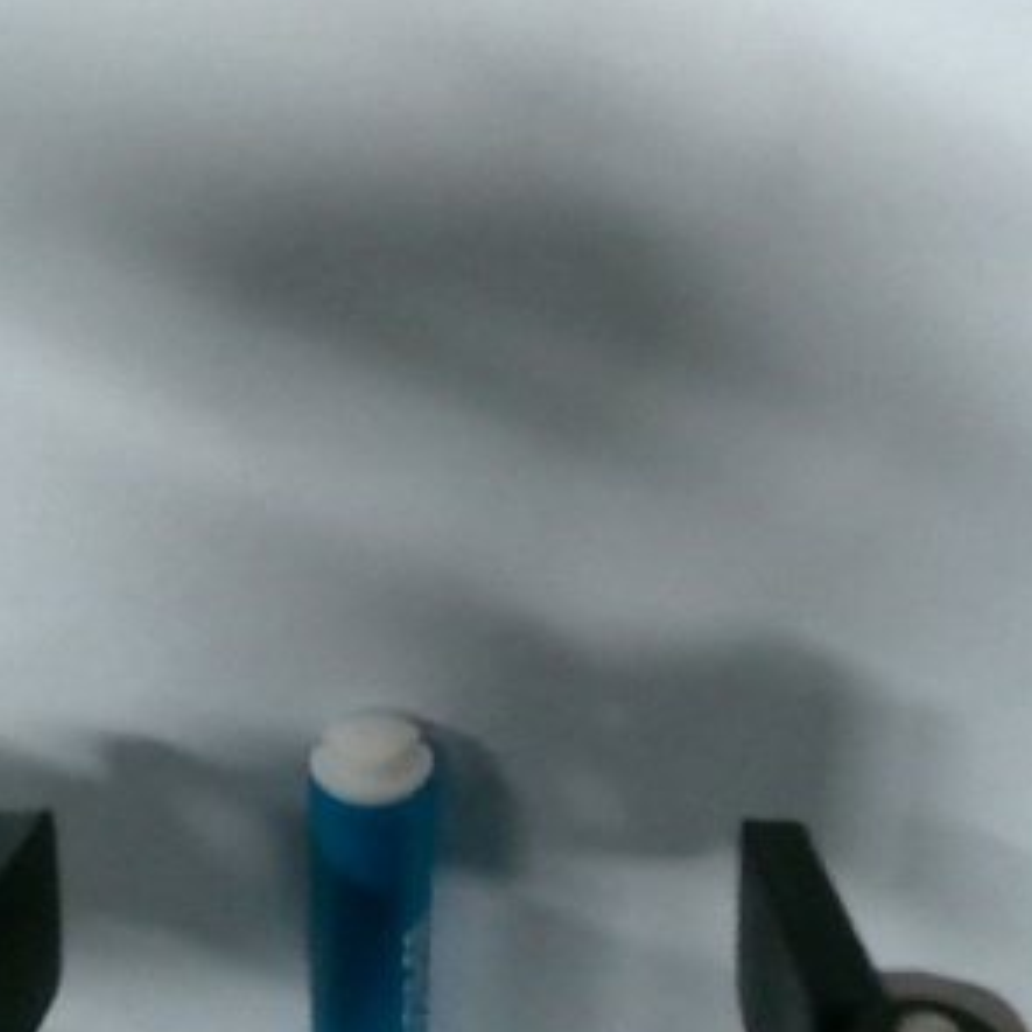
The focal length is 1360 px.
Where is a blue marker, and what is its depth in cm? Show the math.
Pixel: (376, 967)
Edge pixels: (309, 962), (428, 962)
Size in the image = 428 − 309 = 119 px
True size ≈ 1.5 cm
Depth = focal length × true size ÷ size in the image = 1360 × 1.5 ÷ 119 = 17.1 cm
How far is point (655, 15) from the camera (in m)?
0.153
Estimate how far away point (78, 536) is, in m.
0.169
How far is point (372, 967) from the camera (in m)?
0.167
